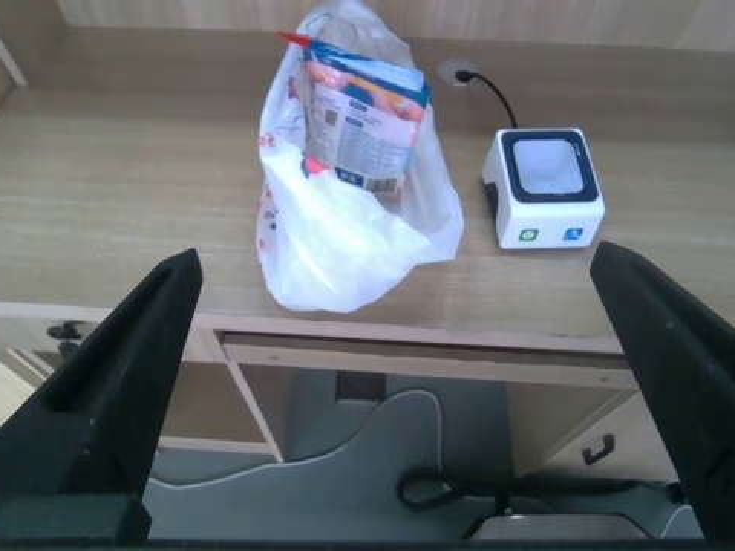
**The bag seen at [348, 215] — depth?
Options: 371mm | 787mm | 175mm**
371mm

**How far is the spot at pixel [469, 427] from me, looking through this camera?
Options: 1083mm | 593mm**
1083mm

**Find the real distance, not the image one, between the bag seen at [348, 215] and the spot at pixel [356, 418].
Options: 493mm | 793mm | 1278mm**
793mm

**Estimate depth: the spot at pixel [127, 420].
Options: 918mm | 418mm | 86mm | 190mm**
86mm

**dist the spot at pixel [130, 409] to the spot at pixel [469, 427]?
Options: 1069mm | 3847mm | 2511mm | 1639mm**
1069mm

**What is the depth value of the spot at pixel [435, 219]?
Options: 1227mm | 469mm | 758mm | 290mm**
469mm

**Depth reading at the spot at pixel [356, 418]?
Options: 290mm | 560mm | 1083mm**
1083mm

